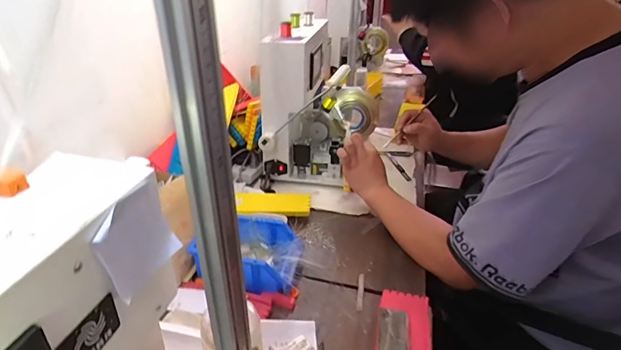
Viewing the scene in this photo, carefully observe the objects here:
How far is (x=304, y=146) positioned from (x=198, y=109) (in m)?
0.687

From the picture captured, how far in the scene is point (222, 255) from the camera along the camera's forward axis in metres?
0.306

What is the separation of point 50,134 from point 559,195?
0.795 m

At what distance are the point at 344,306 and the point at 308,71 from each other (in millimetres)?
494

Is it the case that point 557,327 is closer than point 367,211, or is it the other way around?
point 557,327

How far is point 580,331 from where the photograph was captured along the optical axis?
26.79 inches

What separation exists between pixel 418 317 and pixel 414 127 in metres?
0.420

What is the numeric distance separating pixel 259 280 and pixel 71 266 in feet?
1.332

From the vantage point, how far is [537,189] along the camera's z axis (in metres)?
0.585

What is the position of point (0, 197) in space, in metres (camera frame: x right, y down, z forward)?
(-0.247, 0.018, 0.283)

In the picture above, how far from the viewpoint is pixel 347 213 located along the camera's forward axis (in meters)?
0.890

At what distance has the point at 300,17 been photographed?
0.965 m

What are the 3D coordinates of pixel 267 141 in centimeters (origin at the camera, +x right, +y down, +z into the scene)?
(-10.1, -7.6, 88.8)

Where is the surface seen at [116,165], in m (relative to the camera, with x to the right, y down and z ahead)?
(-0.177, -0.009, 0.339)

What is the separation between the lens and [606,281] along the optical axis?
667mm

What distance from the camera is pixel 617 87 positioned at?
1.971 feet

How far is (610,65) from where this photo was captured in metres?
0.576

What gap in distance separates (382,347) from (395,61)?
1.482 m

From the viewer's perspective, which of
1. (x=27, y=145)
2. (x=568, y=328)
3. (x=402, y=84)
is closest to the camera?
(x=27, y=145)

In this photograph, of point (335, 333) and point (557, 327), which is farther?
point (557, 327)

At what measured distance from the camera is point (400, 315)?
24.31 inches

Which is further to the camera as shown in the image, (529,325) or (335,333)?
(529,325)

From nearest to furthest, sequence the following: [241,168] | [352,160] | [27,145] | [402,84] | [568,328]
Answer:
[27,145] < [568,328] < [352,160] < [241,168] < [402,84]
